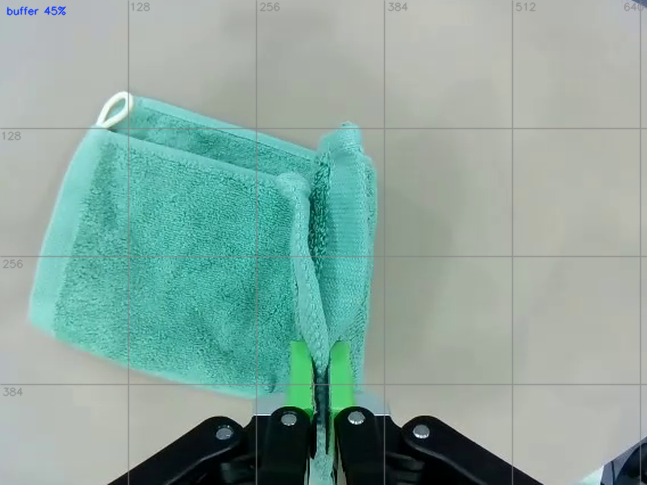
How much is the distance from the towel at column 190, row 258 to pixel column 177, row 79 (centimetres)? 12.9
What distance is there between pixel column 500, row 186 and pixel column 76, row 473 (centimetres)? 42.4
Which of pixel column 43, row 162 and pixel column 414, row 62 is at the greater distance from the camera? pixel column 414, row 62
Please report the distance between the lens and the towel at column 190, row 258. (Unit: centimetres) 26.1
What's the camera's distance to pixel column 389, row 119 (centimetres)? 29.7
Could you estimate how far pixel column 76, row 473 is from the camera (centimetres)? 25.4
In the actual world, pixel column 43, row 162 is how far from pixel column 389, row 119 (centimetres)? 25.9
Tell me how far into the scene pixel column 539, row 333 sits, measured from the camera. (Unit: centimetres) 33.3
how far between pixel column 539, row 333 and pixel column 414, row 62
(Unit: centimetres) 25.9
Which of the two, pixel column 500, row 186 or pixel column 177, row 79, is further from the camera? pixel column 500, row 186
